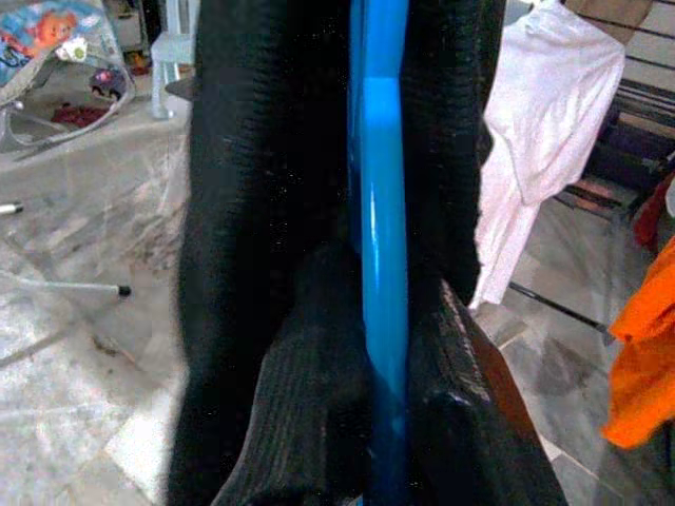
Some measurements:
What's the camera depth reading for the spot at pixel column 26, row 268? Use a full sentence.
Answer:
The distance between the lens and the spot at pixel column 26, row 268 is 1011 millimeters.
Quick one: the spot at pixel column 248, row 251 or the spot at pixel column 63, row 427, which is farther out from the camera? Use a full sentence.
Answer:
Of the pair the spot at pixel column 63, row 427 and the spot at pixel column 248, row 251, the one farther out is the spot at pixel column 63, row 427.
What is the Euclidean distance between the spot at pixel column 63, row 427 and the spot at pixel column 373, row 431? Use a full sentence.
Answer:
The spot at pixel column 63, row 427 and the spot at pixel column 373, row 431 are 935 millimeters apart.
